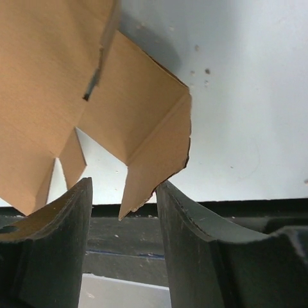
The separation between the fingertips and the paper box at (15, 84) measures 13.1 cm.
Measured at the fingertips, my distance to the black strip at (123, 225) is 13.1 cm.
